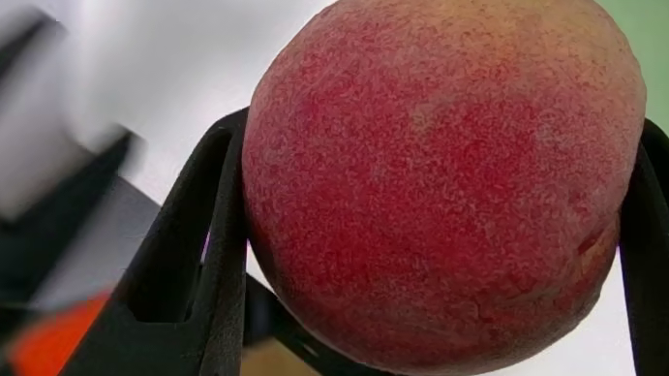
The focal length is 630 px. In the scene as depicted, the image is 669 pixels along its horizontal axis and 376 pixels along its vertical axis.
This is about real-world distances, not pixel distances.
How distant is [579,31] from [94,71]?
1.932 ft

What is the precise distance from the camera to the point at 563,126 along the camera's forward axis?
0.274 feet

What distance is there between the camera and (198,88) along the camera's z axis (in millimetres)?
501

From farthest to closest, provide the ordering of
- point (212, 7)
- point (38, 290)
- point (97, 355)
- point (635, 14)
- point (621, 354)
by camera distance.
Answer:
point (212, 7) → point (621, 354) → point (635, 14) → point (38, 290) → point (97, 355)

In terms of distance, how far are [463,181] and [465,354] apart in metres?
0.027

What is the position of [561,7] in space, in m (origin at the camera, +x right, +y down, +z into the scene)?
(0.034, -0.027, 0.092)

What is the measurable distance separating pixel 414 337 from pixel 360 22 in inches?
1.86

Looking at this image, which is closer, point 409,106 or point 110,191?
point 409,106

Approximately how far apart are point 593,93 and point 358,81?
0.109 feet

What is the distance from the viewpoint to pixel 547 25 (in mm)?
88

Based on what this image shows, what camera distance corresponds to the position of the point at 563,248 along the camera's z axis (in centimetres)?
8.5

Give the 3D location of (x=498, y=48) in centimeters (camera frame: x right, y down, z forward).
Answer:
(2.3, -1.9, 8.6)

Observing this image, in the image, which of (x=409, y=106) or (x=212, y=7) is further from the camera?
(x=212, y=7)

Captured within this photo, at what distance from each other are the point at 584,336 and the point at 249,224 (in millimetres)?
263

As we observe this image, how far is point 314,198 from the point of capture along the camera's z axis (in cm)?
9.1

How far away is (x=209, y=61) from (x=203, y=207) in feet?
1.316

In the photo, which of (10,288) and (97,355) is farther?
(10,288)

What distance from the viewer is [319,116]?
9.1cm

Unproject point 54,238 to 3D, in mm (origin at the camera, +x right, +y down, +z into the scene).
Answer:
(-103, 18, 238)

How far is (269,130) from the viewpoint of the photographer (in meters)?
0.098

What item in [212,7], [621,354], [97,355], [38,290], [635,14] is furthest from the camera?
[212,7]

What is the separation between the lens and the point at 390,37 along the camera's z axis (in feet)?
0.295

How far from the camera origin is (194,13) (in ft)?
1.609
